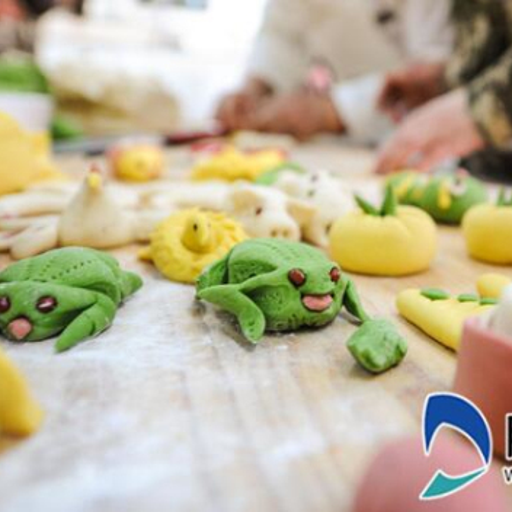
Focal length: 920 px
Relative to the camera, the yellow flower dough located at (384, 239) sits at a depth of 600 mm.
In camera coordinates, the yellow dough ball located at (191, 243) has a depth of 578 mm.
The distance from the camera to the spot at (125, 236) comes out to 654 mm.
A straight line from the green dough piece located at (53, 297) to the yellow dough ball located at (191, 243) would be 117 mm long.
